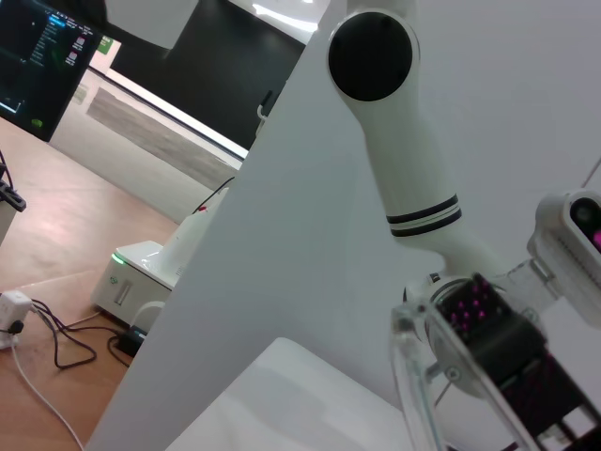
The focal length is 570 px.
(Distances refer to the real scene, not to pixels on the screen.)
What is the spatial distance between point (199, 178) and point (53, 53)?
10.501 feet

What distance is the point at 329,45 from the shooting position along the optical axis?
373mm

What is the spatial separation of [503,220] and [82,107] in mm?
4304

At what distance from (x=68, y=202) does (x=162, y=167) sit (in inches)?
44.25

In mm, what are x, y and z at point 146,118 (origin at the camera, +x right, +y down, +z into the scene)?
(-1209, -816, 4320)

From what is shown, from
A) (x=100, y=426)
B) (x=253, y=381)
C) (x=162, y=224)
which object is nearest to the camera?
(x=253, y=381)

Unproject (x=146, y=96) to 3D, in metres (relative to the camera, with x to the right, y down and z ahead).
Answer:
(-1.210, -0.982, 4.303)

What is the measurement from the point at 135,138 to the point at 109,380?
286.2 cm

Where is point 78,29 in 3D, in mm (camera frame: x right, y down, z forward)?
(-425, -367, 1068)

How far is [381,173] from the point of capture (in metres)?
0.401

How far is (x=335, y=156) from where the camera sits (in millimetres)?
721

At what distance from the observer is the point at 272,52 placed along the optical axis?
4056 mm

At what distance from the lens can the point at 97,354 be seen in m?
1.904

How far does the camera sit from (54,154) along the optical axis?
379.8 centimetres

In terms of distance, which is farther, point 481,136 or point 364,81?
point 481,136

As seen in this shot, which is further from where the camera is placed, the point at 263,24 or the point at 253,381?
the point at 263,24

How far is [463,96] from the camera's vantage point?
0.683 meters

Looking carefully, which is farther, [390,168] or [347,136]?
[347,136]

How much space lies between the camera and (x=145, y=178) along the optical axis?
4151mm

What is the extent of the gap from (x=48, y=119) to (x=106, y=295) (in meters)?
1.184

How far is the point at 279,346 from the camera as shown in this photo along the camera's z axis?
693 millimetres

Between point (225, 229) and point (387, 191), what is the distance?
39.5 cm

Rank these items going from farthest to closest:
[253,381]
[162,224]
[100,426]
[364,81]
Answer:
[162,224] > [100,426] > [253,381] > [364,81]
